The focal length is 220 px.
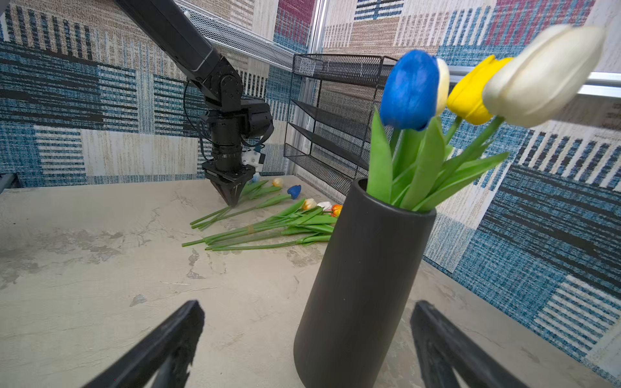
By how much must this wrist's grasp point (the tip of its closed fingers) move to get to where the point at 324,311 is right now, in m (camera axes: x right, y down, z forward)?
(0.017, 0.054, 0.110)

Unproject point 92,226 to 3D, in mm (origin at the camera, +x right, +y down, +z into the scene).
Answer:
(-379, 59, 383)

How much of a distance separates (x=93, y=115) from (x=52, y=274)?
390 mm

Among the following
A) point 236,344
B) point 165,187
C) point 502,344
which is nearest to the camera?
point 236,344

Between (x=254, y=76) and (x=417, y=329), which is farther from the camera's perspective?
(x=254, y=76)

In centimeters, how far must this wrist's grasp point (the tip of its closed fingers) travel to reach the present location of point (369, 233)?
9.0

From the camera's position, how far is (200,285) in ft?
1.06

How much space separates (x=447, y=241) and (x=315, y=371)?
0.45 m

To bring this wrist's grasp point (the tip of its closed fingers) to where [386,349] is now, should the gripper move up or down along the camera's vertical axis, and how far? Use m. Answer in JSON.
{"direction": "down", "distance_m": 0.090}

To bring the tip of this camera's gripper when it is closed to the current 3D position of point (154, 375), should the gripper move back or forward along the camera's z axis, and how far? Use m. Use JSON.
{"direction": "back", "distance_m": 0.024}

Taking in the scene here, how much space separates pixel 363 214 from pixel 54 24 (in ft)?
2.26

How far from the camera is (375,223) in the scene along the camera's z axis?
6.49 inches

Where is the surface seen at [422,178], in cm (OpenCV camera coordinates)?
(7.7, -0.8, 14.7)

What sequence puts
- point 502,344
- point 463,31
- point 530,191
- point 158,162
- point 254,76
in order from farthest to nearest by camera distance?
point 254,76 → point 158,162 → point 463,31 → point 530,191 → point 502,344

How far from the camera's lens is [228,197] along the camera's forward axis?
18.97 inches

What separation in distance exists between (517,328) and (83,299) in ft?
2.21

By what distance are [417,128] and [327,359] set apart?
205 mm

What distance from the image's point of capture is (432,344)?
80 mm

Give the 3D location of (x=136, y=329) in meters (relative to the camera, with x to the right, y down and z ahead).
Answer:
(-0.197, 0.150, 0.252)

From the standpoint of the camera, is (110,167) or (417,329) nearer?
(417,329)

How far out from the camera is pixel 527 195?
41.6cm

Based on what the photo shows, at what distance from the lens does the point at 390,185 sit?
0.537 feet

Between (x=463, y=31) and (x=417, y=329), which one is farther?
(x=463, y=31)

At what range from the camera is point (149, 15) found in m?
0.28

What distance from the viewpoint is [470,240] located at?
0.49 metres

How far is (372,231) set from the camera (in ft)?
0.55

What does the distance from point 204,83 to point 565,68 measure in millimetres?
392
